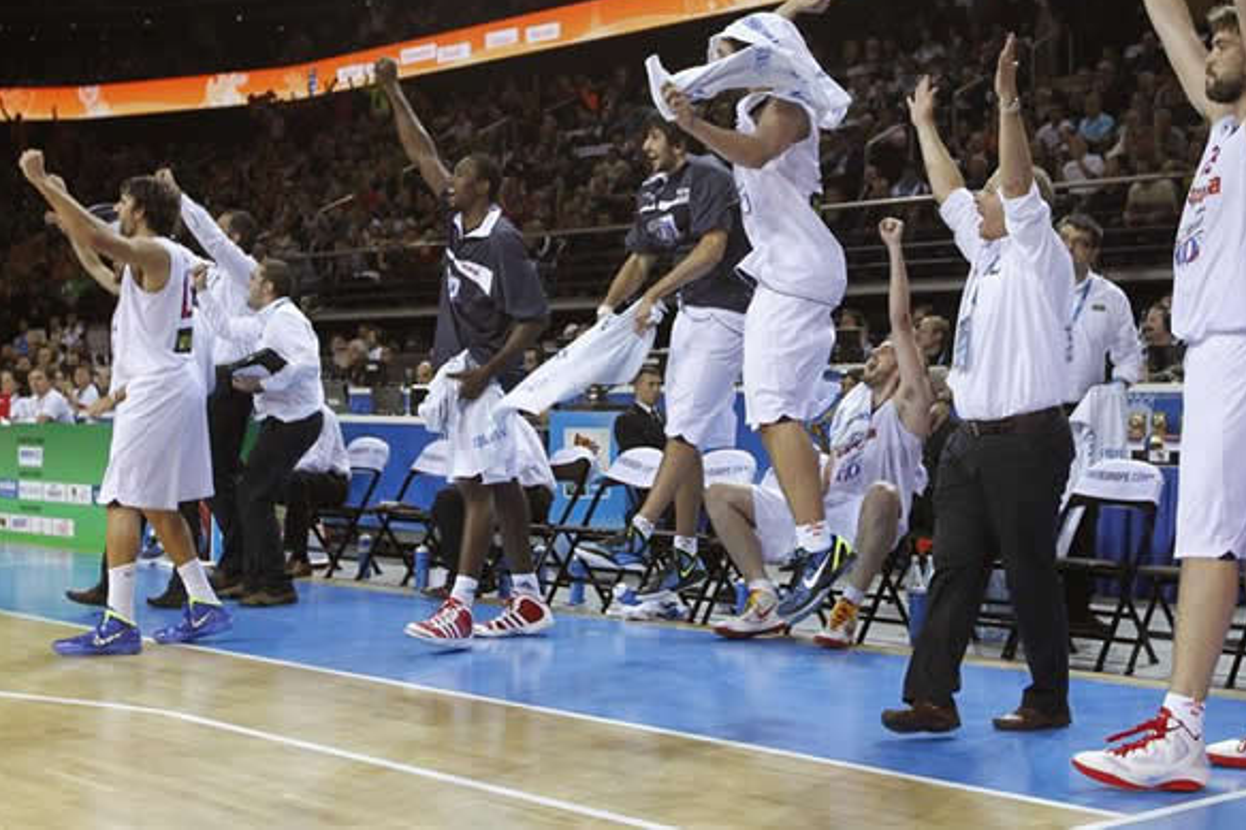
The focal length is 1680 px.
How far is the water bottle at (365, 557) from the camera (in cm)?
1057.0
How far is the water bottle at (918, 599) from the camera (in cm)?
730.9
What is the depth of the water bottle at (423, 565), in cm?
984.4
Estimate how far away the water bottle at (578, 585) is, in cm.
912.5
